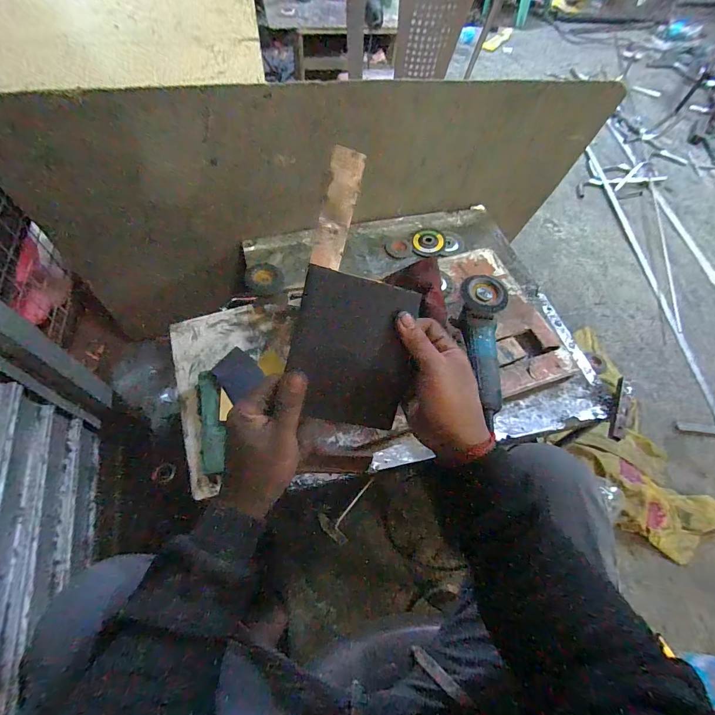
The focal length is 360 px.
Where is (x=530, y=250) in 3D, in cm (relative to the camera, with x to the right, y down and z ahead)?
(68.9, -42.6, 143.4)

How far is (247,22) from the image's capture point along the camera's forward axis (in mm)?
556

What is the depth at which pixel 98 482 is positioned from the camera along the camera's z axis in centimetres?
72.5

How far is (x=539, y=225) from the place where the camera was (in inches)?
59.53

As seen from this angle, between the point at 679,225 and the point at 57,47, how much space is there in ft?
6.780

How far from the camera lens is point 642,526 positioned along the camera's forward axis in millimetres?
874

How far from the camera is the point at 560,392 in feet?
2.333

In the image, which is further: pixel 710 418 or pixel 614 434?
pixel 710 418

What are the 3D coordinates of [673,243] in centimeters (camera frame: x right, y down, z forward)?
(127.0, -45.9, 144.9)

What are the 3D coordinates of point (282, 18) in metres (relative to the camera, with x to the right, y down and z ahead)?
(-0.288, -1.303, 1.387)

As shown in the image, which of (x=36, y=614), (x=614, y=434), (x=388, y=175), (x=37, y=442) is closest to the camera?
(x=36, y=614)

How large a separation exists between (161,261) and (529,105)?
0.914 metres

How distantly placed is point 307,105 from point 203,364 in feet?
1.632

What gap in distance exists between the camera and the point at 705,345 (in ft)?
4.250

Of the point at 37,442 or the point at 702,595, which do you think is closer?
the point at 37,442

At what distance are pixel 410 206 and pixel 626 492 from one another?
2.951 ft

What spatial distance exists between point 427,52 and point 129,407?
120.4 cm

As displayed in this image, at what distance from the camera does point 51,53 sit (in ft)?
1.710

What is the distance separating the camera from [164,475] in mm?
896

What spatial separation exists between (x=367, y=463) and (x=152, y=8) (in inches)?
29.45

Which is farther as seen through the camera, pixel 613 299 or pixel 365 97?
pixel 613 299

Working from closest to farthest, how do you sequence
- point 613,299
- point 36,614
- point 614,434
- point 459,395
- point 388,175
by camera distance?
point 459,395
point 36,614
point 614,434
point 388,175
point 613,299

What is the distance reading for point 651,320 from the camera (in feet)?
4.157
